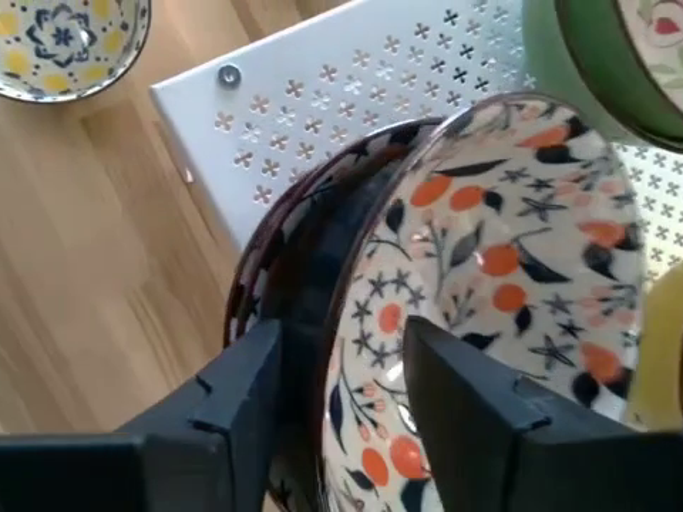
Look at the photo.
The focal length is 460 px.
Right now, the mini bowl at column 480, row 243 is 0.068 m from the gripper tips.
